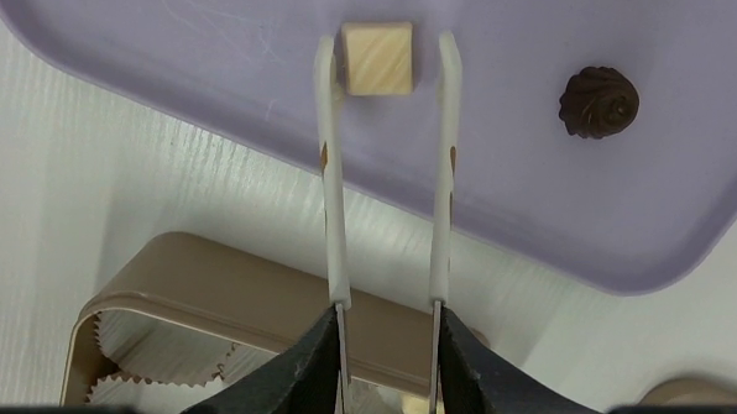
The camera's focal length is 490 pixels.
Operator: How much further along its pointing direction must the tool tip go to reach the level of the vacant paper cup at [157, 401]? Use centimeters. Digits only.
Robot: 2.5
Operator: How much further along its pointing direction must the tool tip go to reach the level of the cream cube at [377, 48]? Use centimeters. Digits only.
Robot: 8.8
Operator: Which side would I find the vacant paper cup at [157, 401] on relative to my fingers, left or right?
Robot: left
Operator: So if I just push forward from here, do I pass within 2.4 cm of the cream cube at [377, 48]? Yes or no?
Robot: No.
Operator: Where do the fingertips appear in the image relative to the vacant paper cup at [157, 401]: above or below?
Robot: Above.
